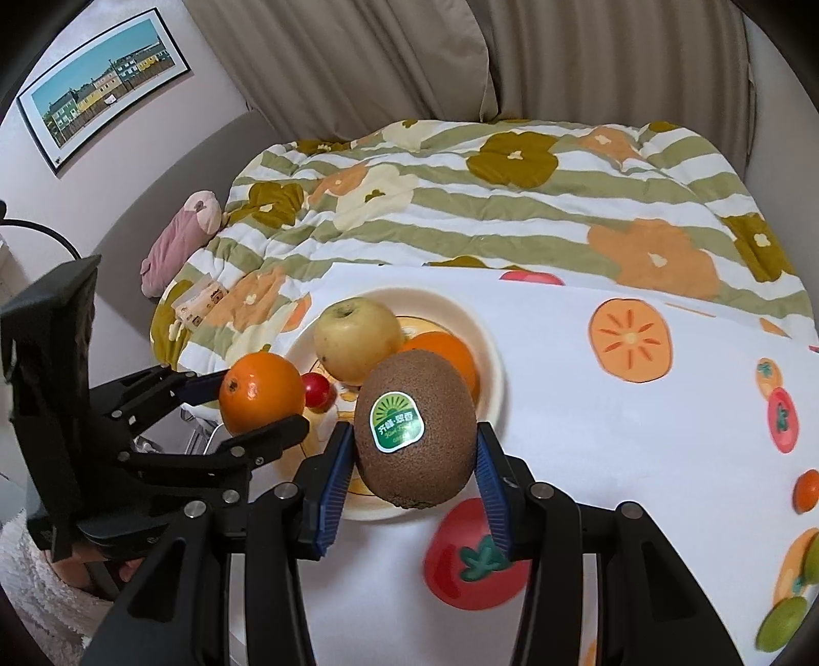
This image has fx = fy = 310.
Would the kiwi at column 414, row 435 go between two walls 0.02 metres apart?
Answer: No
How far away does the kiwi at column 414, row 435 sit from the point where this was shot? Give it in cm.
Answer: Around 10 centimetres
